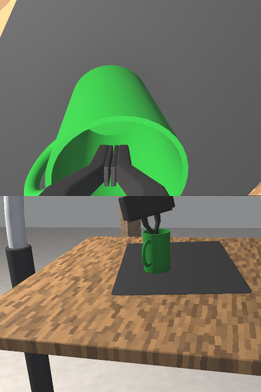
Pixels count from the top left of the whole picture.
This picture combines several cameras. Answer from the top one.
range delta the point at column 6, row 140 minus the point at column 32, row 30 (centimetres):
3.2
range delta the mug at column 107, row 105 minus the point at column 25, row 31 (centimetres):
-6.9
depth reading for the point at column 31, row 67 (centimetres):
19.4
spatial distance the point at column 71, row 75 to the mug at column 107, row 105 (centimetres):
10.0
